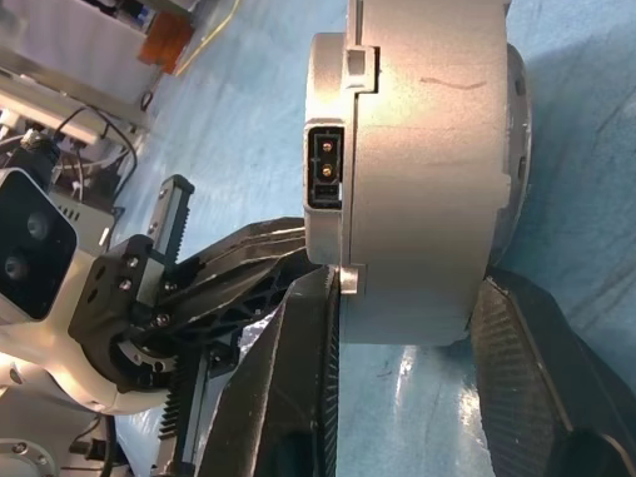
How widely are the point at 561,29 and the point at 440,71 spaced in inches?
3.25

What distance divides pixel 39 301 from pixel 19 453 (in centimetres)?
12.6

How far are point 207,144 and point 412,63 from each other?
1.378 feet

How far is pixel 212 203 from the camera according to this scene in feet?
1.21

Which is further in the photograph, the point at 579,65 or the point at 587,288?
the point at 579,65

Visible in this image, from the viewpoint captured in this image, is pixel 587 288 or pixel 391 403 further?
pixel 391 403

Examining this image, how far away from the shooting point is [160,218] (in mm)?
203

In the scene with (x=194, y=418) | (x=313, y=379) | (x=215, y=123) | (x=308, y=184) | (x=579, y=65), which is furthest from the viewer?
(x=215, y=123)

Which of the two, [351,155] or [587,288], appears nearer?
[351,155]

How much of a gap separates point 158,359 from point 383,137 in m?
0.13

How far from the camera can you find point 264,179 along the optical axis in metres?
0.29

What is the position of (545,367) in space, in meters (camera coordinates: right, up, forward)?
(0.031, -0.017, 0.065)

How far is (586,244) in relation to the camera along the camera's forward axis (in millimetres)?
108

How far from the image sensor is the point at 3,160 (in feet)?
0.60

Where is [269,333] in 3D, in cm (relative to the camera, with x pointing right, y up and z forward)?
(-0.7, -1.4, 7.5)

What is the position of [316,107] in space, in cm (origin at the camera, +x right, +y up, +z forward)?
(0.0, 2.4, 8.9)

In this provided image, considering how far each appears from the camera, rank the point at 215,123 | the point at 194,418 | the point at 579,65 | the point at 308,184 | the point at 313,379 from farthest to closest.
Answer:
1. the point at 215,123
2. the point at 194,418
3. the point at 579,65
4. the point at 308,184
5. the point at 313,379

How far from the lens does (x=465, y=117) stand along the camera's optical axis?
0.08 m

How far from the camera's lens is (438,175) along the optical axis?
8.0 centimetres

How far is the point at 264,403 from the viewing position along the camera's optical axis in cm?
6.5

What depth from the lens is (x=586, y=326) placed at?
0.334 feet

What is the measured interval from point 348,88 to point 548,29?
3.74 inches

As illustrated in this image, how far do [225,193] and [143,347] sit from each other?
188mm
